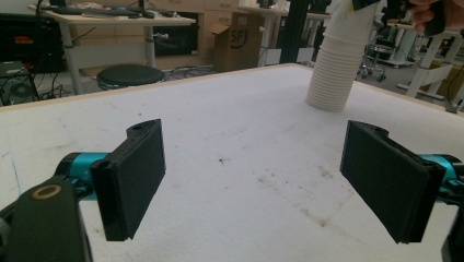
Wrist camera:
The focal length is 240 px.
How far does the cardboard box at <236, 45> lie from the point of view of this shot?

approx. 2595 mm

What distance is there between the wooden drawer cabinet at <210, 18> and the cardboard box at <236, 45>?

approx. 514 mm

